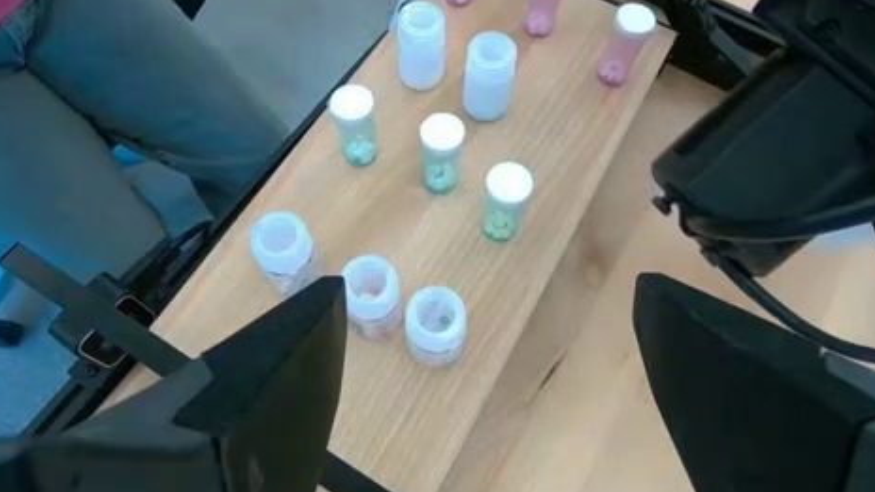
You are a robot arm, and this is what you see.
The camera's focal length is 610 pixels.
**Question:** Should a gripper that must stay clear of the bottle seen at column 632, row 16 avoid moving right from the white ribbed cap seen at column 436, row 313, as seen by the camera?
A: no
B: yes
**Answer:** B

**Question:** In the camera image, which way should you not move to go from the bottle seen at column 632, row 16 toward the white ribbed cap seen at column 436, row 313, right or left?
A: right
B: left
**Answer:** A

